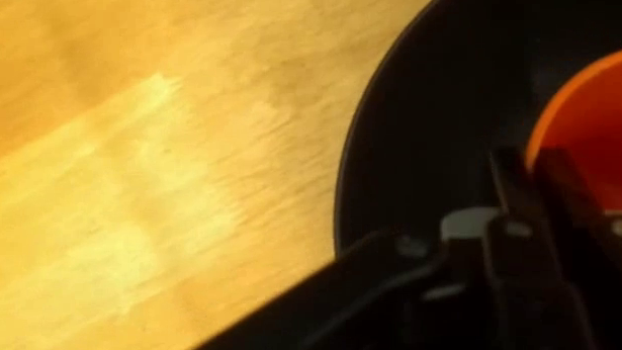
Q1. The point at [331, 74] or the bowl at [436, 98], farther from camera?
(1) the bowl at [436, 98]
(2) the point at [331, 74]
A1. (2)

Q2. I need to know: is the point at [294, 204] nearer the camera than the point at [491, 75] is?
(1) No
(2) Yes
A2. (1)

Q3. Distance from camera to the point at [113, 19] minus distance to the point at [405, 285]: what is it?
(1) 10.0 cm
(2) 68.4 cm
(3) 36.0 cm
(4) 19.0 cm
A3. (4)

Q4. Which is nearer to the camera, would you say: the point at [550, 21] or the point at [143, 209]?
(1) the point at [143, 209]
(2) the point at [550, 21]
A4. (2)

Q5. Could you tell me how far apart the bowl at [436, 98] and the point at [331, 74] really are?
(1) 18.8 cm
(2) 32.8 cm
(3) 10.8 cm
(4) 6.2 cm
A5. (4)

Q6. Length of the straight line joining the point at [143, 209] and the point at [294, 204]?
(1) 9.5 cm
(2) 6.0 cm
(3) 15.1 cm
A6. (2)

